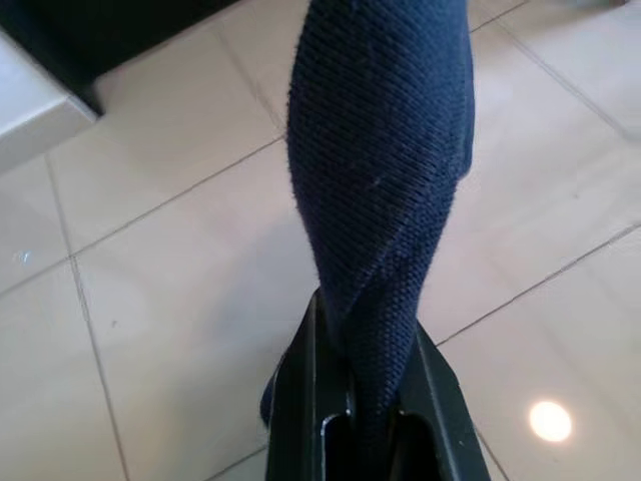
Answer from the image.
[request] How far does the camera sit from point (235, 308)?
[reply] 0.820 metres
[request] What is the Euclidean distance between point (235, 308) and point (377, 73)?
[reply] 0.802 metres
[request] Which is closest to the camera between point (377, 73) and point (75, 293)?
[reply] point (377, 73)
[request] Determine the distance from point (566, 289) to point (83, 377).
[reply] 0.967 metres
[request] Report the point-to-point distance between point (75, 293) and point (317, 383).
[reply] 1.017 metres
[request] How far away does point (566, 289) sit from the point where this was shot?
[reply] 0.754 metres
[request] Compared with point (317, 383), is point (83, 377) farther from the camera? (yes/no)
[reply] yes
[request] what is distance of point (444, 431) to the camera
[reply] 0.060 metres
